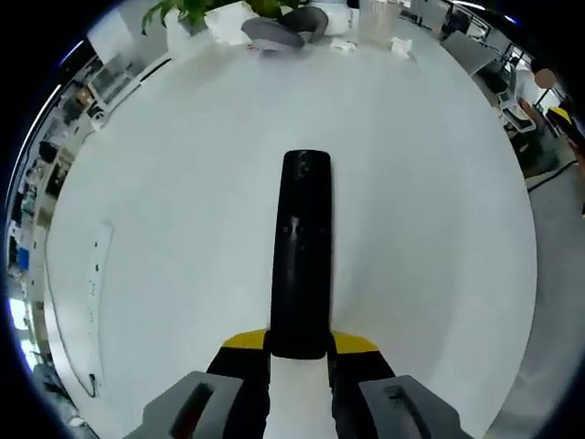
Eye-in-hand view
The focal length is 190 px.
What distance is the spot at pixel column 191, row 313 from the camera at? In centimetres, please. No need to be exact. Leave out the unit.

13

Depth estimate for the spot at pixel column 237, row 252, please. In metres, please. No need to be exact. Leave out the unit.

0.14

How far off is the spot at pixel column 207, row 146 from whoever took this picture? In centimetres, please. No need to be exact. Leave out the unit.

17

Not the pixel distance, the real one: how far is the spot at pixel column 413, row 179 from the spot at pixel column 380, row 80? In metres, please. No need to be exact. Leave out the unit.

0.17

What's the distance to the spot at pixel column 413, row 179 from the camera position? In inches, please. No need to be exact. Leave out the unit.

6

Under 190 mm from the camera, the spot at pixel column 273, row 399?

yes

